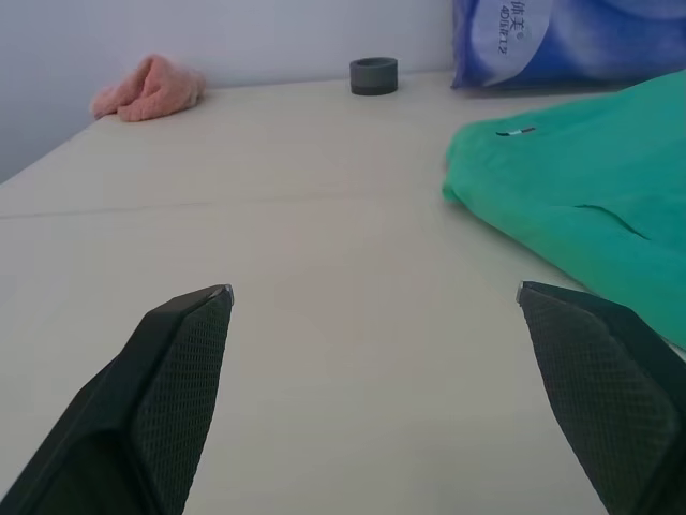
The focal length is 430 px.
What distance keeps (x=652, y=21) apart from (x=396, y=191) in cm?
36.0

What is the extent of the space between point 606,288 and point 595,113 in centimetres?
19.1

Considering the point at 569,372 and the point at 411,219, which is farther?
the point at 411,219

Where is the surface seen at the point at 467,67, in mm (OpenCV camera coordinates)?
(138, -212, 463)

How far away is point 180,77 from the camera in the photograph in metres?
0.531

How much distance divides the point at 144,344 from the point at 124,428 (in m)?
0.016

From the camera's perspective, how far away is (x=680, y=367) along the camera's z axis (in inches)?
2.43

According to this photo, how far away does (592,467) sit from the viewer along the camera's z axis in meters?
0.073

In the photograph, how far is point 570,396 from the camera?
0.080 meters

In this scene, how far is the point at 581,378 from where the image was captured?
76 millimetres

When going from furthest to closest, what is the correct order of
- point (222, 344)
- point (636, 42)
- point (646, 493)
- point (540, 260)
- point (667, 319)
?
point (636, 42), point (540, 260), point (667, 319), point (222, 344), point (646, 493)

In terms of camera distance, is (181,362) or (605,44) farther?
(605,44)

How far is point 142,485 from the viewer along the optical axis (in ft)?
0.197

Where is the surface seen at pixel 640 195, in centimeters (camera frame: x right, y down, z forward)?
(14.9, -3.2, 21.0)

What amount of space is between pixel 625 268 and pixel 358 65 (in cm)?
43.4

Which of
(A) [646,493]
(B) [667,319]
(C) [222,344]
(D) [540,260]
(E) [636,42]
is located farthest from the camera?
(E) [636,42]

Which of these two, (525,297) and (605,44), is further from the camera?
(605,44)

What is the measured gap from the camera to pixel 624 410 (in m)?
0.065

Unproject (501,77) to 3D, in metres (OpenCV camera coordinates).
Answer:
(0.175, -0.201, 0.464)

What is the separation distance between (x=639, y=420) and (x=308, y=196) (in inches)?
10.66

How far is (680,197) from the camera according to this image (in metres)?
0.203

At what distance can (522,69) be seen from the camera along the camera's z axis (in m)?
0.454
